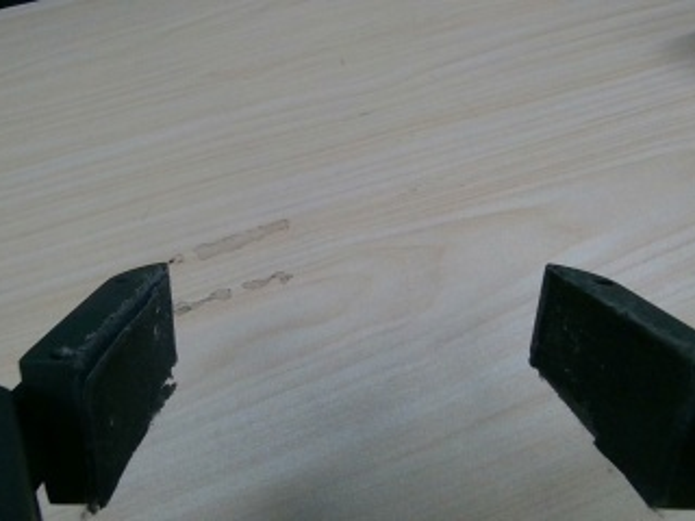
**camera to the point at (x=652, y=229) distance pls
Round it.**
About 0.18 m from the camera.

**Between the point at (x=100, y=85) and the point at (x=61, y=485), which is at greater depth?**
Looks like the point at (x=100, y=85).

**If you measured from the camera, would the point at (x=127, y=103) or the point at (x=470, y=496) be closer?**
That's the point at (x=470, y=496).

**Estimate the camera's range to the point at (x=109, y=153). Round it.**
It's 0.23 m away.

